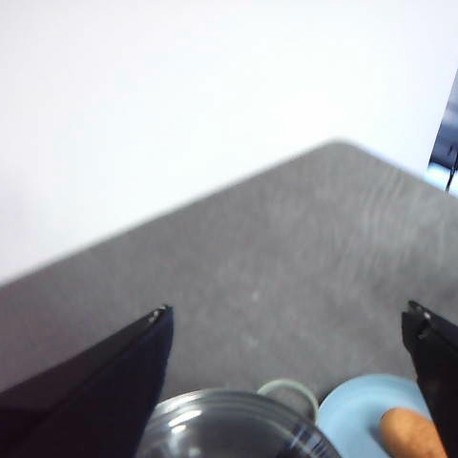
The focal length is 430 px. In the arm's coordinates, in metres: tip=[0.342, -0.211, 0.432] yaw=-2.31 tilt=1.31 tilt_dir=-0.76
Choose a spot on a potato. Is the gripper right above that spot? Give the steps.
Potato: at (410, 436)
Going straight down, the gripper lands: below the image
Offset right in the image ≈ 0.160 m
Offset up in the image ≈ 0.169 m
Image right, in the arm's axes = (cos(yaw), sin(yaw)) = (cos(-2.31), sin(-2.31)) = (-0.674, -0.739)
Image up, in the arm's axes = (-sin(yaw), cos(yaw)) = (0.739, -0.674)
Move = offset right × image right + offset up × image up = 0.160 × (-0.674, -0.739) + 0.169 × (0.739, -0.674) = (0.017, -0.232) m
New position = tip + move = (0.342, -0.211) + (0.017, -0.232) = (0.359, -0.443) m
Distance to move = √(0.017² + (-0.232)²) = 0.233 m
Lined up (within 0.02 m)? 0.233 ≥ 0.02, so no
